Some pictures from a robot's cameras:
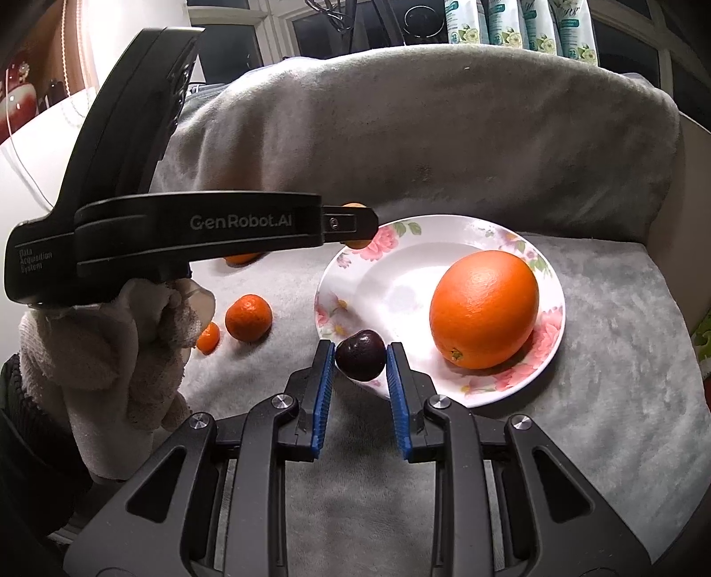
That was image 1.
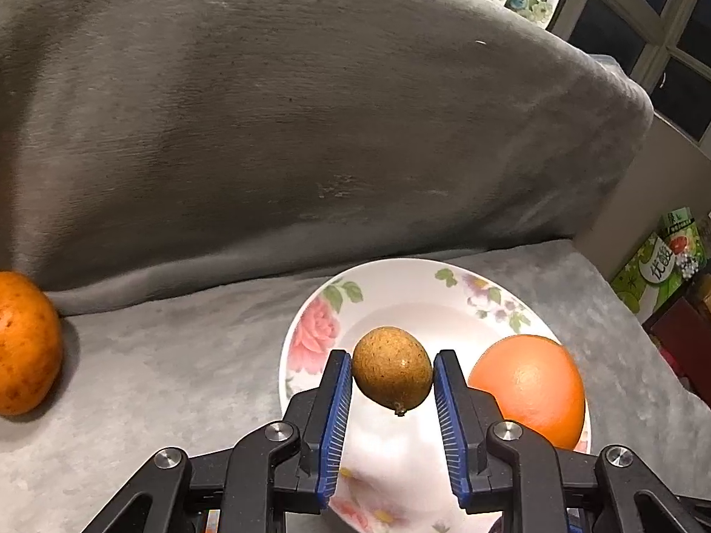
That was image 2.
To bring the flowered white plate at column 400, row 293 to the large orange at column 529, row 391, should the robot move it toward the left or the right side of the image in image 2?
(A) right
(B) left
(A) right
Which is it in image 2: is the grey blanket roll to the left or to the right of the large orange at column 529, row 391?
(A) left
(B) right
(A) left
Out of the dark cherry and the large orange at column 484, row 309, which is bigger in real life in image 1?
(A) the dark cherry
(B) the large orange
(B) the large orange
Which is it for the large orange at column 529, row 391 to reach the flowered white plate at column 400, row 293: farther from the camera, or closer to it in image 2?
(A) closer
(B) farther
(B) farther
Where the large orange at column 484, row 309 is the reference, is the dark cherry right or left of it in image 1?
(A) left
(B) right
(A) left
